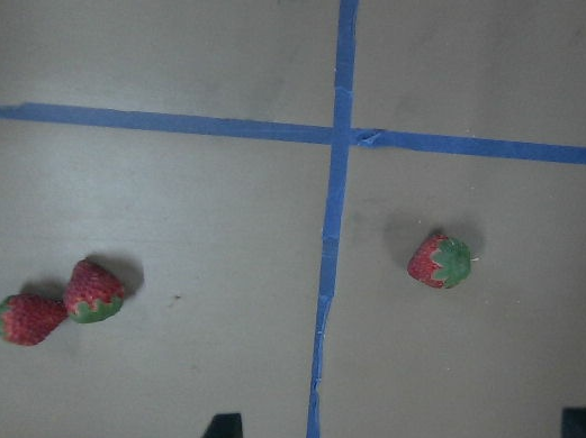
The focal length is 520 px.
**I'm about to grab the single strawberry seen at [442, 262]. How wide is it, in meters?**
0.033 meters

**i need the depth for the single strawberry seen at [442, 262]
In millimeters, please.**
294 millimeters

